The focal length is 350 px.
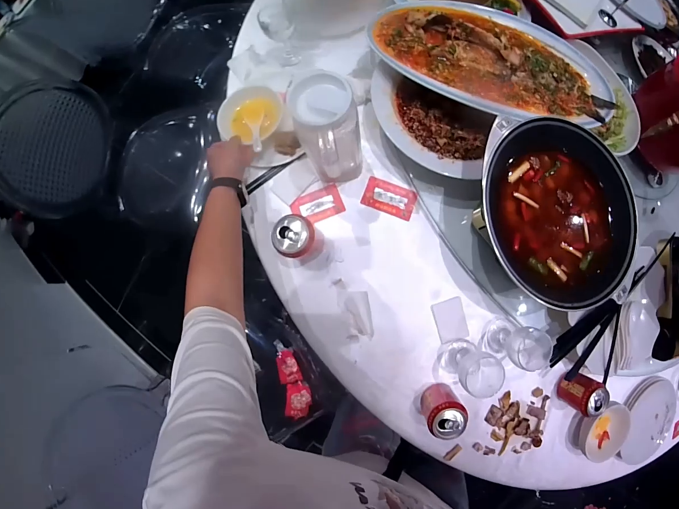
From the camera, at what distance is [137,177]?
1101mm

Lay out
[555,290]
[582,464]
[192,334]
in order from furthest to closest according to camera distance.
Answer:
[582,464], [555,290], [192,334]

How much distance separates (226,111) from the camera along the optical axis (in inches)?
23.01

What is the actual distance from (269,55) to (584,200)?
643 millimetres

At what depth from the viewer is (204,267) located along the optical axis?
0.383 metres

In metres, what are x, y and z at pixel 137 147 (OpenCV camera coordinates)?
(-0.692, -0.393, 1.024)

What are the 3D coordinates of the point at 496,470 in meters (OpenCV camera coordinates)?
(0.322, 0.418, 0.543)

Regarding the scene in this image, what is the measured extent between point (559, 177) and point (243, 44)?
2.206 ft

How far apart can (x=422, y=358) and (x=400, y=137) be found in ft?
1.216

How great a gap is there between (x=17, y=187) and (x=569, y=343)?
4.183 ft

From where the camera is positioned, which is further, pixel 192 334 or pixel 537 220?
pixel 537 220

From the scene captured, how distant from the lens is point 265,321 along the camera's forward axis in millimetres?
1032

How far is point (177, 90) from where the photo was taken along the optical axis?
3.895 ft

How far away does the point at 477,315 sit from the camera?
0.572 m

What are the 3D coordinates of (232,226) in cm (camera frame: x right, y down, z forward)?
(-14.4, -4.0, 45.7)

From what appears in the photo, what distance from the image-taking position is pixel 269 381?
108.4cm

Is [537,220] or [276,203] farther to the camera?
[276,203]

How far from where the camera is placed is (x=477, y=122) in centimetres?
54.0

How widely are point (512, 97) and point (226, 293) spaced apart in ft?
1.675

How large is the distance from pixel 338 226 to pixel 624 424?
726 mm

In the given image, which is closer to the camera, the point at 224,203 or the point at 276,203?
the point at 224,203

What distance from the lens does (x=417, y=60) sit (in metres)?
0.492

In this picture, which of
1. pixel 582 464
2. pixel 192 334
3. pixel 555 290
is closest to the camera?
pixel 192 334
